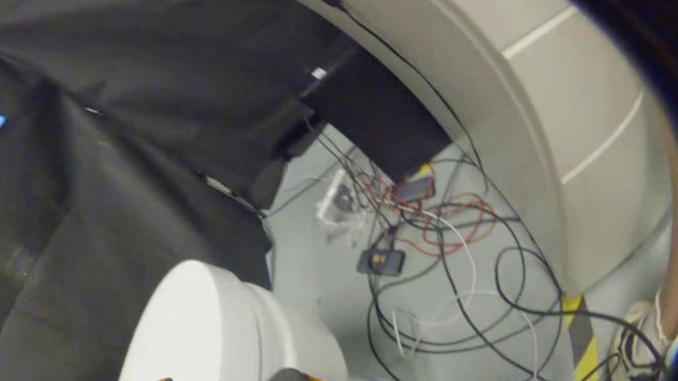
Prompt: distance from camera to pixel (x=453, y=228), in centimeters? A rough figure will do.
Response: Around 59 cm.

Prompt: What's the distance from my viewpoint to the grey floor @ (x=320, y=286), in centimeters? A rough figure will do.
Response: Around 80 cm.

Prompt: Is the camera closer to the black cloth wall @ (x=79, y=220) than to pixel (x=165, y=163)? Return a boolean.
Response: True

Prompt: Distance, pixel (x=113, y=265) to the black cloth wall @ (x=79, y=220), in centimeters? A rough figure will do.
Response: Around 18 cm.

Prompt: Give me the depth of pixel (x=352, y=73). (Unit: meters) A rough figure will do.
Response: Around 0.67 m.

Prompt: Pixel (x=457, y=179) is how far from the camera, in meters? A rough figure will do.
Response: Around 0.70 m.

